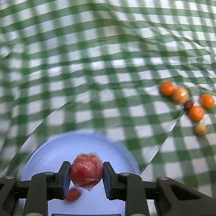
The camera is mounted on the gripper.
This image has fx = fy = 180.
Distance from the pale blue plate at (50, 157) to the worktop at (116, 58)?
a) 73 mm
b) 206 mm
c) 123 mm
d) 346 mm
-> d) 346 mm
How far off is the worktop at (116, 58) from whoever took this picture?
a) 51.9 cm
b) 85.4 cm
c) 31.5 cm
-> a) 51.9 cm
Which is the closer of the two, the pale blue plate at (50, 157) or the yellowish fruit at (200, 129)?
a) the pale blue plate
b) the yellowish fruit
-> a) the pale blue plate
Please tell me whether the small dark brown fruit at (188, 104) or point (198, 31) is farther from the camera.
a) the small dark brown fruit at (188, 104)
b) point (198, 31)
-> b) point (198, 31)
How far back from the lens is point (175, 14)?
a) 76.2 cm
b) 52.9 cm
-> b) 52.9 cm
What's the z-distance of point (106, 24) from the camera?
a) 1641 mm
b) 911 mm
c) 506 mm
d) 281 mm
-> c) 506 mm
